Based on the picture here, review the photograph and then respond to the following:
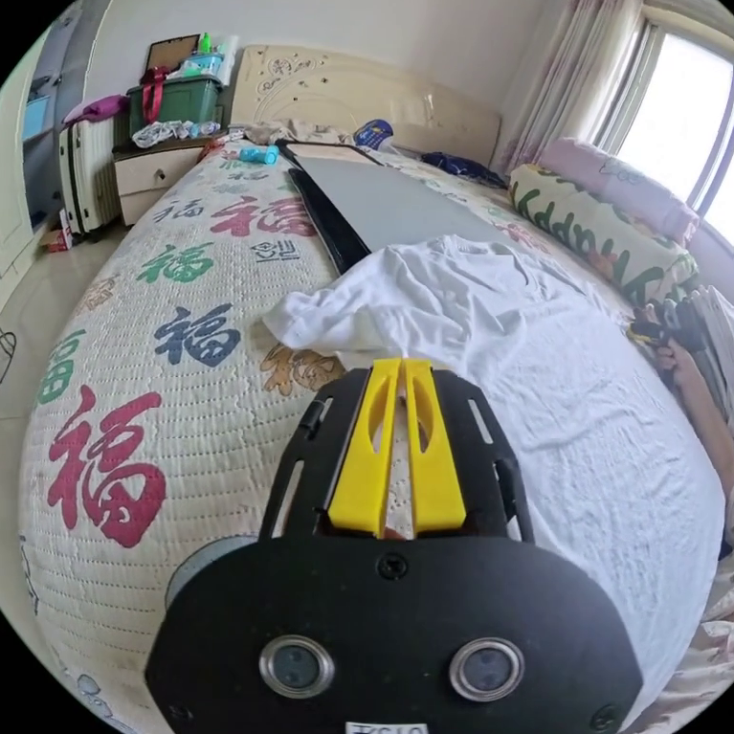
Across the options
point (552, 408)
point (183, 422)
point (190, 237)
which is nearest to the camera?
point (183, 422)

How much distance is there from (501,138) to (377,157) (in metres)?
2.083

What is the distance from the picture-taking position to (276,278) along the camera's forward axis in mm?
421

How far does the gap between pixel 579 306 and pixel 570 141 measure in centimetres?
192.4

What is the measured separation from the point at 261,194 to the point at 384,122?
2346 millimetres

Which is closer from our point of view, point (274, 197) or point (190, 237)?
point (190, 237)

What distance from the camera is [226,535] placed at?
0.611 feet

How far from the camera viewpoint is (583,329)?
0.482 m

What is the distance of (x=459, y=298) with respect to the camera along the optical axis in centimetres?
41.7

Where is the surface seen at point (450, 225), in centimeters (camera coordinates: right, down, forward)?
(26.1, -45.9, 76.6)

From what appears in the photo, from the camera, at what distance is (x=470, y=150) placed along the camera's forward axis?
2440mm

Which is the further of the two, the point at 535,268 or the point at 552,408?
the point at 535,268

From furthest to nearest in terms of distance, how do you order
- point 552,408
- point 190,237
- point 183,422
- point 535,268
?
point 535,268, point 190,237, point 552,408, point 183,422

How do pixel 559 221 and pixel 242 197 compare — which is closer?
pixel 242 197

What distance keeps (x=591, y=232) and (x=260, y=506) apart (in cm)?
192.5

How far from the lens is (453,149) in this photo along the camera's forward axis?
7.894 feet

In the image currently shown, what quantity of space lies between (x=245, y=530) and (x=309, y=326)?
23.1 centimetres

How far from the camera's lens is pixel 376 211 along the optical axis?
70.2 centimetres

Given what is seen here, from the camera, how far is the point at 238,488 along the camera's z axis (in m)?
0.215

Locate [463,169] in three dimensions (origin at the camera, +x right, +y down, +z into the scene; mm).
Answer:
(898, -1937, 2082)

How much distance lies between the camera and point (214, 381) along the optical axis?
0.918 feet

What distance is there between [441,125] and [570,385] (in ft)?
10.839

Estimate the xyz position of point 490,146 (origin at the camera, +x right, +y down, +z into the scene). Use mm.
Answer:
(1464, -2764, 2421)
